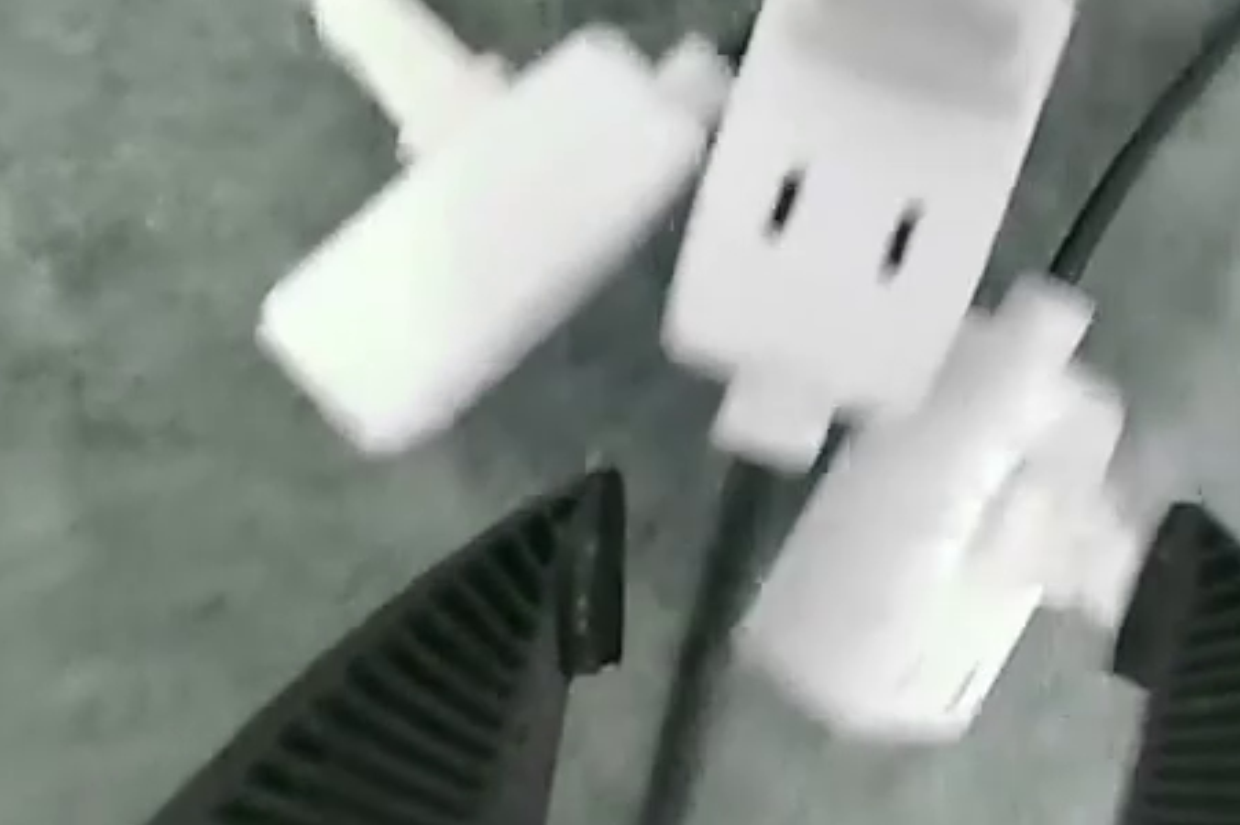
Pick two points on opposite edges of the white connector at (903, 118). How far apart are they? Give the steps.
True size ≈ 2.8 cm
Edges: (747, 63), (1021, 161)
Apparent size = √((1021 − 747)² + (161 − 63)²) = 291 px
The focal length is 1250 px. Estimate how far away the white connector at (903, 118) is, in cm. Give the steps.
Distance = focal length × true size / apparent size = 1250 × 2.8 / 291 = 12.0 cm
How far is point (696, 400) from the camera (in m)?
0.168
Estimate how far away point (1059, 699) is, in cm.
18.2
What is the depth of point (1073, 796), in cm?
18.5
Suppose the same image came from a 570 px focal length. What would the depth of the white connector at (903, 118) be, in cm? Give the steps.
Distance = focal length × true size / apparent size = 570 × 2.8 / 291 = 5.5 cm
